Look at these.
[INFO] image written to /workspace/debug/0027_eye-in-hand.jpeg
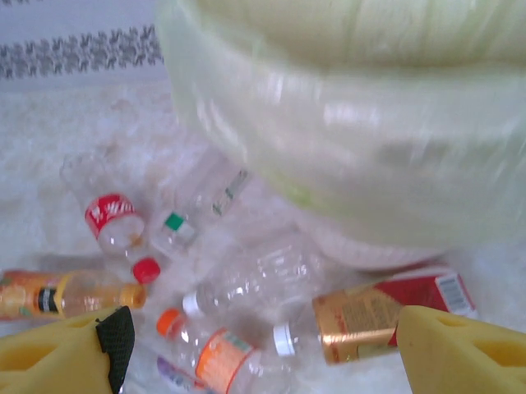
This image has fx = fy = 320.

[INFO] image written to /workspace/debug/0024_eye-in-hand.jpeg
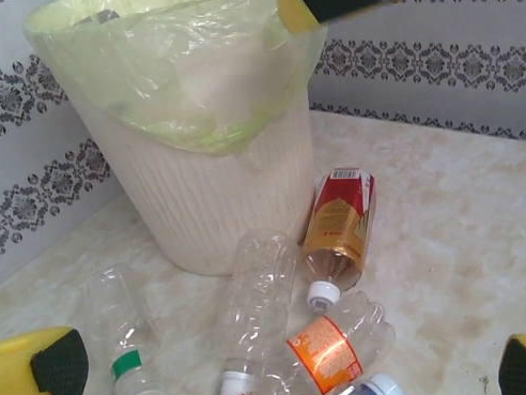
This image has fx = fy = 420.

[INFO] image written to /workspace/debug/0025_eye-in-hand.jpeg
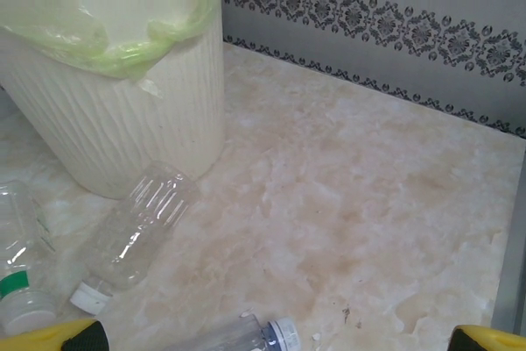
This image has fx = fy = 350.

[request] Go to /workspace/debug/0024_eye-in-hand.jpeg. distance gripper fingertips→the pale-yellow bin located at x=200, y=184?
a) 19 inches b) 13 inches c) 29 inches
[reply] b)
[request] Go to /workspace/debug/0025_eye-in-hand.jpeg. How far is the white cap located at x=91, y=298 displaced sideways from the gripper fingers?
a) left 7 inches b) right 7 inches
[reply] a)
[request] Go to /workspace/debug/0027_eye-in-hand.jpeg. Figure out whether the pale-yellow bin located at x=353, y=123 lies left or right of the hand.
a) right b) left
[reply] a)
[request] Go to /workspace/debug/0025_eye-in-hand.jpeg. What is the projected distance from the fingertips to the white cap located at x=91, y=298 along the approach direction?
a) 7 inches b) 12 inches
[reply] a)
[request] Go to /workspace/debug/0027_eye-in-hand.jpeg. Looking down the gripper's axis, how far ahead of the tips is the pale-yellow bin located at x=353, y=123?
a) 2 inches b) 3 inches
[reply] a)
